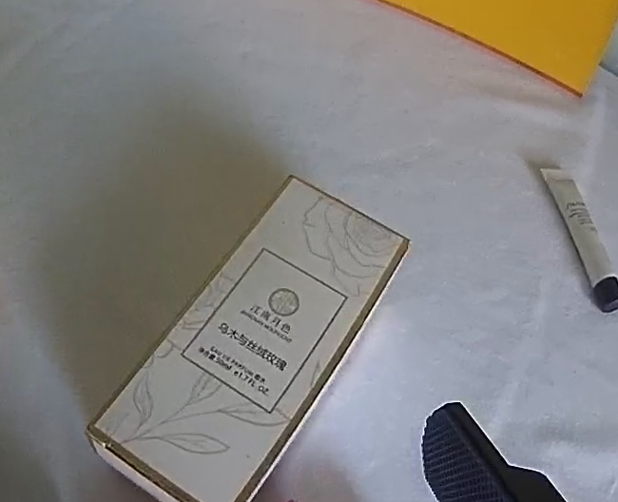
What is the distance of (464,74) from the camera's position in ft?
1.052

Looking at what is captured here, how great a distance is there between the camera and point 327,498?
18.5cm

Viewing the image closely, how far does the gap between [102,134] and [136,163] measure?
2.6 centimetres

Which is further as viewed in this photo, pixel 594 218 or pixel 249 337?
pixel 594 218

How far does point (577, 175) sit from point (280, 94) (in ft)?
0.532

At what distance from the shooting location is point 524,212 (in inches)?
10.60

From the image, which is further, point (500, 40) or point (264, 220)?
point (500, 40)

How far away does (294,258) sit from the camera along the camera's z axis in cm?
17.7

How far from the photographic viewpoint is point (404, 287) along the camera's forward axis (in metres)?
0.236

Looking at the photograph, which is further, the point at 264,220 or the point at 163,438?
the point at 264,220

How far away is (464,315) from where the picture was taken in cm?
23.3

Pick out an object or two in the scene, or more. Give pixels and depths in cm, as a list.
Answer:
- white tablecloth [87, 91]: 27.4 cm
- tall white perfume box [249, 348]: 15.9 cm
- white tube [582, 239]: 25.9 cm

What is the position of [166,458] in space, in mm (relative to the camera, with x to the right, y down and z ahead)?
(-35, 53, 140)

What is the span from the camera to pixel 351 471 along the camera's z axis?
0.630ft

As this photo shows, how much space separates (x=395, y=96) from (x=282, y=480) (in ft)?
0.656

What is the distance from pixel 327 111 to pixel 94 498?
0.204 meters

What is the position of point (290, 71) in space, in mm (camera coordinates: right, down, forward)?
(-8, -93, 300)

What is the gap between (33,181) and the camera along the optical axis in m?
0.239
